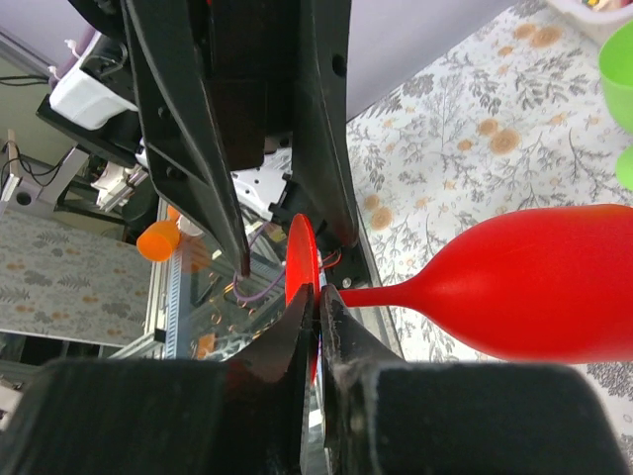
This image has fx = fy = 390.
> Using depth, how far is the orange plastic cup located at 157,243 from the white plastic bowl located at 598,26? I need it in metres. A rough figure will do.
0.87 meters
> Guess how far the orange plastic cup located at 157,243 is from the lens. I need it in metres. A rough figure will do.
0.91 meters
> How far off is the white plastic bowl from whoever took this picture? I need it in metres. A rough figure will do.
0.41 meters
